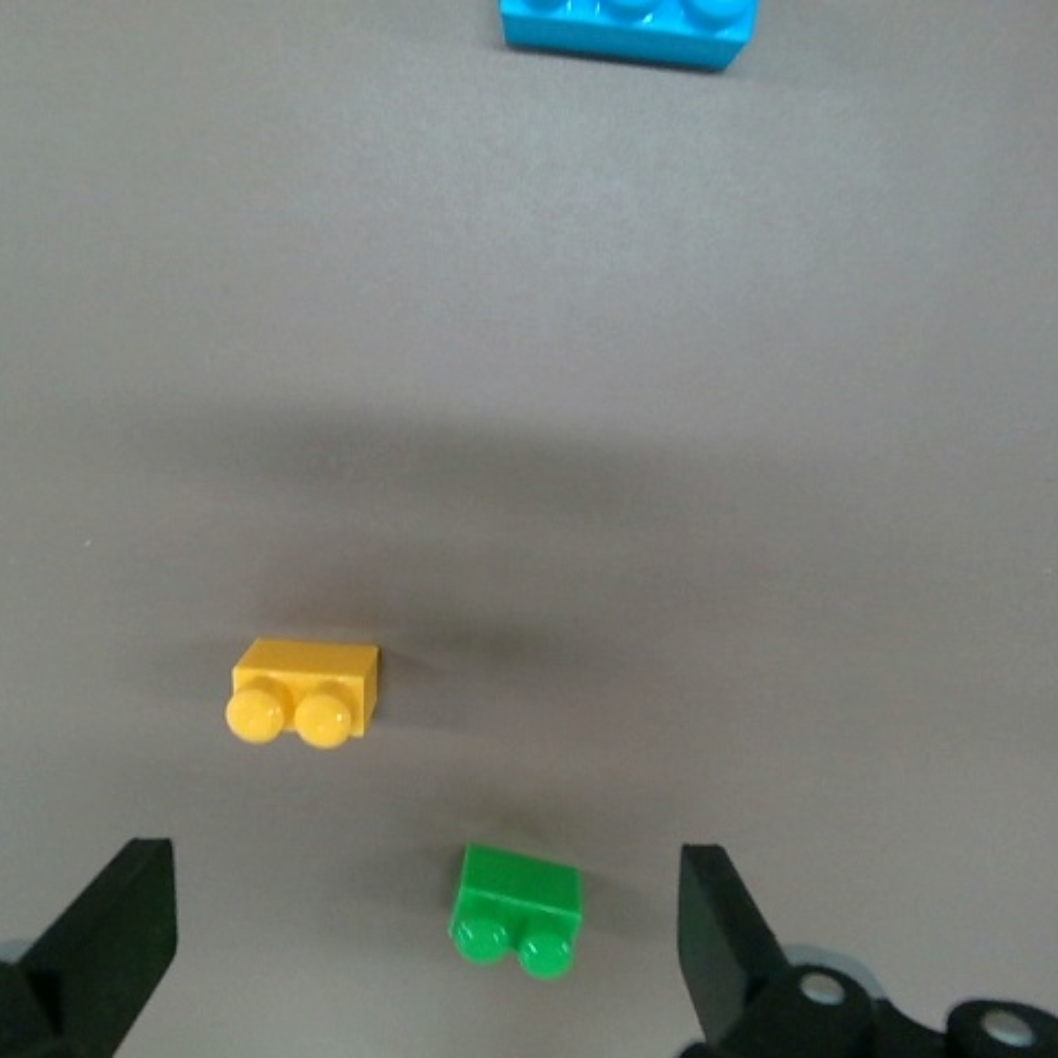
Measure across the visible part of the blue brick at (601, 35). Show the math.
Actual span ≈ 9.4 cm
Edges: (505, 35), (750, 35)
Span in pixels = 750 − 505 = 245 px
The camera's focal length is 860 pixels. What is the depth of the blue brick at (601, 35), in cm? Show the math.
Depth = focal length × actual span / span in pixels = 860 × 9.4 / 245 = 33.0 cm
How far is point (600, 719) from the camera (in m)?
0.435
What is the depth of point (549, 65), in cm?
35.3
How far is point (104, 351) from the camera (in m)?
0.395
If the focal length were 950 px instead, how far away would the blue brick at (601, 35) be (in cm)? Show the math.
Depth = focal length × actual span / span in pixels = 950 × 9.4 / 245 = 36.4 cm
